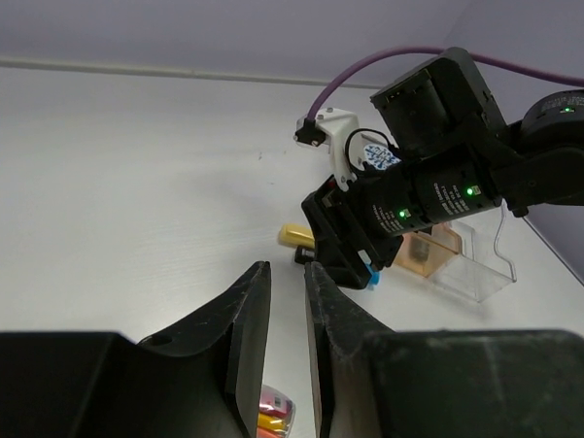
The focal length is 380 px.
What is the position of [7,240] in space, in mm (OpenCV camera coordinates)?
(-263, 20, 354)

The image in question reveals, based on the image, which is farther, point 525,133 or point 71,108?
point 71,108

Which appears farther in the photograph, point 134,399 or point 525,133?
point 525,133

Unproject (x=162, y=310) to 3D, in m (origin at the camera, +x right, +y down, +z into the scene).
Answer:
(-0.121, 0.086, 0.357)

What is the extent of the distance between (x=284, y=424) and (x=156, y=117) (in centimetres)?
43.0

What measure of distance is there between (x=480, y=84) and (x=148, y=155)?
0.381m

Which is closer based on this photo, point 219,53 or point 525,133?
point 525,133

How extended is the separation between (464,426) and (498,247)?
655mm

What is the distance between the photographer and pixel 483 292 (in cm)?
48.3

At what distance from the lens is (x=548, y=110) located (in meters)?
0.247

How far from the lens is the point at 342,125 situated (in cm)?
32.9

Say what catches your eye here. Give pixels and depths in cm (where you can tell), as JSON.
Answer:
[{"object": "tan tray", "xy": [432, 252], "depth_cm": 46.4}, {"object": "tube", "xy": [269, 422], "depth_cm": 28.2}, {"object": "blue-and-white roll", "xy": [376, 159]}, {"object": "clear tray", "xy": [481, 272]}]

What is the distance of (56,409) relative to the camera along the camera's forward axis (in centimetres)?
3.0

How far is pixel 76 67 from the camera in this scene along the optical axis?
0.565 m

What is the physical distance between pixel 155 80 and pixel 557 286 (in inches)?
27.71

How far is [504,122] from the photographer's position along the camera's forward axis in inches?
10.65

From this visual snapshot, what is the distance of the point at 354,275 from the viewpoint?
0.348m

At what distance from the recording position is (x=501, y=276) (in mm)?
452
